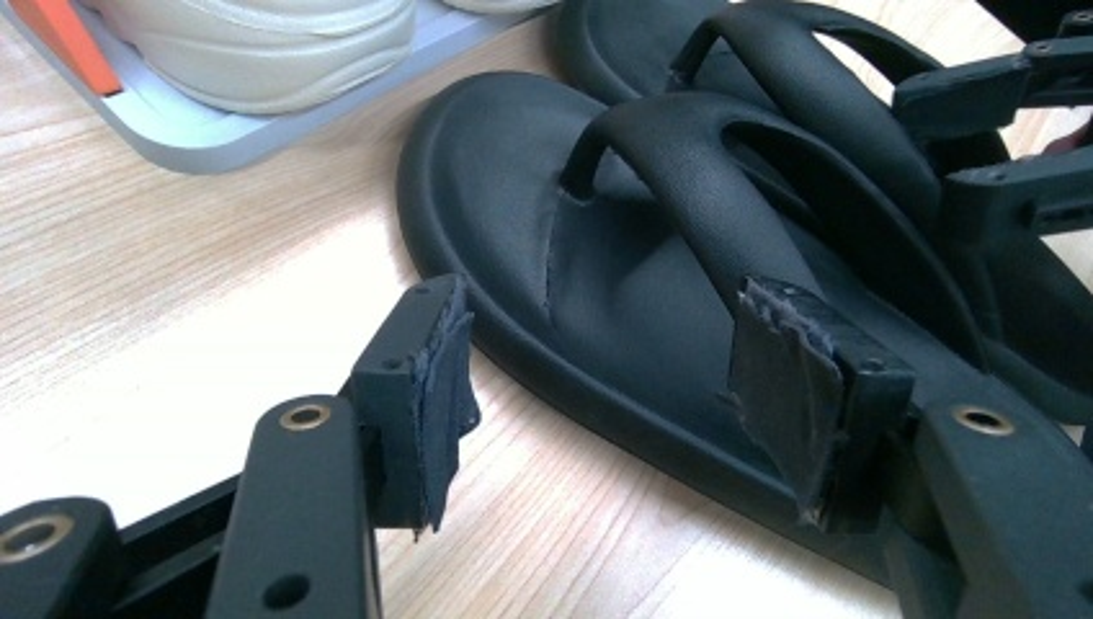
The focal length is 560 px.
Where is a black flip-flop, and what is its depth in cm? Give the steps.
Pixel: (604, 243)
Endpoints: (617, 441), (795, 130)
Apparent span = √((795 - 617)² + (441 - 130)²) = 358 px
Physical span ≈ 11.5 cm
Depth = focal length · physical span / apparent span = 560 · 11.5 / 358 = 18.0 cm
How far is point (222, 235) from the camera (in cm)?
16.6
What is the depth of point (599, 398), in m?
0.158
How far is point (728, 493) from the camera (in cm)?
15.8
